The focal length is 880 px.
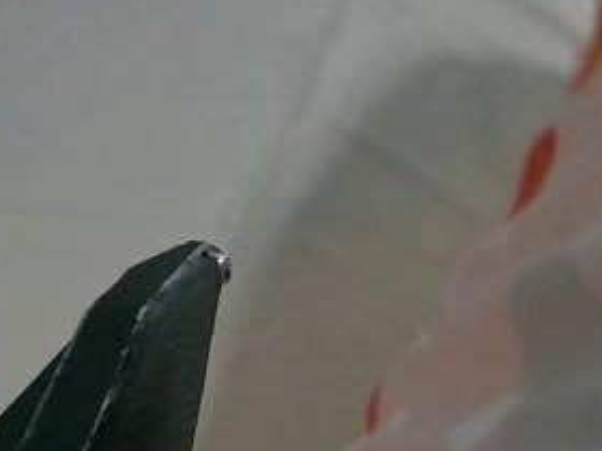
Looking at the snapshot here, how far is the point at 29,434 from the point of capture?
0.079m

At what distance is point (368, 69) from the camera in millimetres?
652

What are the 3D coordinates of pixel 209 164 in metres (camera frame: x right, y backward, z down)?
(-0.058, -0.583, -0.040)

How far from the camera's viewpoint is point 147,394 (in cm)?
8.7

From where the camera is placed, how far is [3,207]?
1.825ft

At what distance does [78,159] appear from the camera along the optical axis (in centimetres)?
58.4

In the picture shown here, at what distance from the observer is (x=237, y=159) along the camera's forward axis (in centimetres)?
58.7

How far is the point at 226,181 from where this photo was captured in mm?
575

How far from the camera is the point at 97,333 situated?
0.285ft

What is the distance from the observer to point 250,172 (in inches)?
22.80
